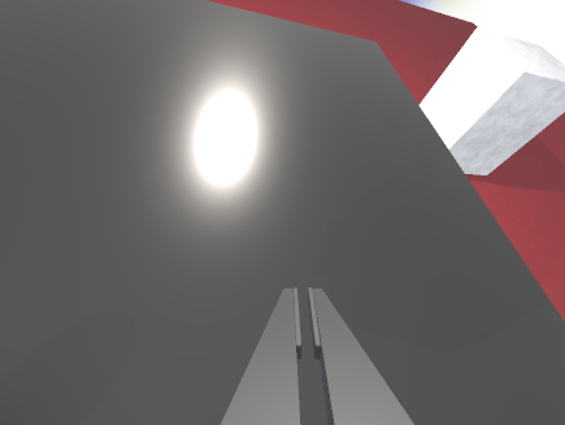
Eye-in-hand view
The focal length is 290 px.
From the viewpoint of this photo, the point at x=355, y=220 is 265 mm away.
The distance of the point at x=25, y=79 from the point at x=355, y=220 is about 307 mm.
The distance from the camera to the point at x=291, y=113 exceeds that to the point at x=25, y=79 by 83 mm.
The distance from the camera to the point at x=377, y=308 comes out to 217 mm.
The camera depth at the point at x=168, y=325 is 170 mm.
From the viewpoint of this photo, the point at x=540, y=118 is 1695 mm away.
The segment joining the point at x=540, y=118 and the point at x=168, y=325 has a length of 2229 mm.
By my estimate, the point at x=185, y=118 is 279 mm from the camera.
